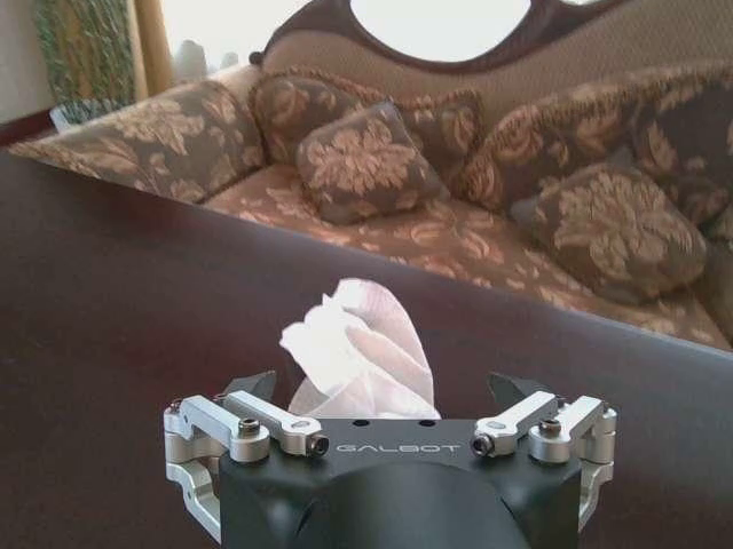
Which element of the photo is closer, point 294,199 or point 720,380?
point 720,380

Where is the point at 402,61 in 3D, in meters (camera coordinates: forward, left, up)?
(1.409, -0.133, 0.684)

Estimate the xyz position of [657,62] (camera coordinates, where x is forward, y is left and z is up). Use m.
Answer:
(1.147, -0.770, 0.557)

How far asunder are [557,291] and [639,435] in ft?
2.59

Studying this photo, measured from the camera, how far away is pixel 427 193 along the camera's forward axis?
1.17 m

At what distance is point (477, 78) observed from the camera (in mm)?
1357

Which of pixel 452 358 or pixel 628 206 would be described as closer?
pixel 452 358

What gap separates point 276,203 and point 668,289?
97.6 centimetres

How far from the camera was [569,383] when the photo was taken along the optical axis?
29.1 cm

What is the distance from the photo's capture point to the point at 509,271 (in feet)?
3.39

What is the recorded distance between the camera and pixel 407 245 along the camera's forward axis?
1071 millimetres

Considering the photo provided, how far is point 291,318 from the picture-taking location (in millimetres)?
314

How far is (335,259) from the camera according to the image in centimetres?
37.4

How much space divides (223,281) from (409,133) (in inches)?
41.42

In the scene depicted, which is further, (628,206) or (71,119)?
(71,119)

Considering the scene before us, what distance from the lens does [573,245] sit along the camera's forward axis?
103.7 centimetres

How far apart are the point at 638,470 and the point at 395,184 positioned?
3.156ft

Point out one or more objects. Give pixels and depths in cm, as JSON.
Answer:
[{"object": "crumpled white paper wad", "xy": [356, 355], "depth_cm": 25.1}]
